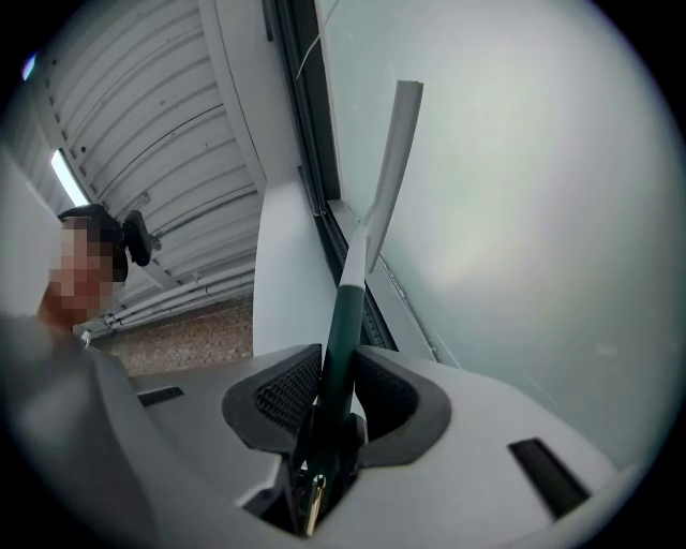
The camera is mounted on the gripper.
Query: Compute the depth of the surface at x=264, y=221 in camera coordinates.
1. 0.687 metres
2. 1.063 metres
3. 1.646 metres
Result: 1.
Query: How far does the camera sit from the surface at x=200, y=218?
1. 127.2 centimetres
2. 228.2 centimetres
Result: 1.
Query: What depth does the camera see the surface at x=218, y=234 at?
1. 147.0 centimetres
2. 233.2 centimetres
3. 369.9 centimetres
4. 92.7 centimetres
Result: 1.
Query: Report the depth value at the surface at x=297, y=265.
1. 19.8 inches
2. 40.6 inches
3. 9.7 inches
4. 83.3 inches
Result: 1.
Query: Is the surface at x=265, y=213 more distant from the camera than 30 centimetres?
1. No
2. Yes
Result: 2.
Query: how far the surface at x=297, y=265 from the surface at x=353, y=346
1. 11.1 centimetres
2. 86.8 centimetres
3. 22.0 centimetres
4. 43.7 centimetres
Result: 4.
